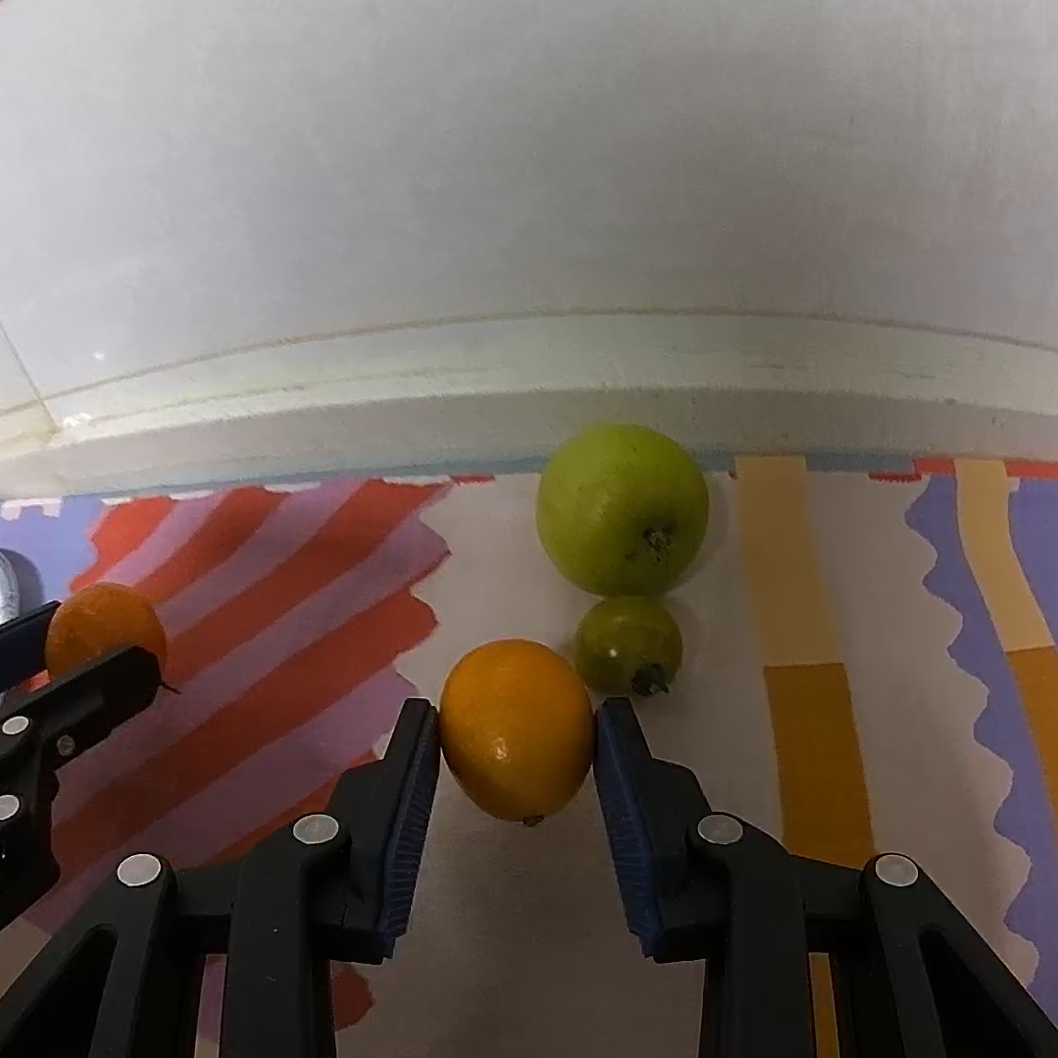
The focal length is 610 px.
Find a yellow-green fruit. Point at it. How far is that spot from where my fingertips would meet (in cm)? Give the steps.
Where the fingertips would meet: pixel (520, 720), depth ≈ 12.9 cm
Yellow-green fruit: pixel (629, 637), depth ≈ 14.5 cm
Forward = object depth − fingertip depth = 14.5 − 12.9 = 1.6 cm
Right of the fingertips ≈ 2.7 cm
Down from the fingertips ≈ -1.6 cm
Distance = √(forward² + right² + down²) = √(1.6² + 2.7² + (-1.6)²) = 3.5 cm
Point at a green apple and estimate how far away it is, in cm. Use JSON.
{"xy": [624, 500], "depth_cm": 15.4}
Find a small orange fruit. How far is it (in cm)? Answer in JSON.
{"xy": [515, 703], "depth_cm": 11.1}
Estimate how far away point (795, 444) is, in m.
0.189
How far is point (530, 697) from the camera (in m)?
0.112
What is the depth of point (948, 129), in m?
0.110
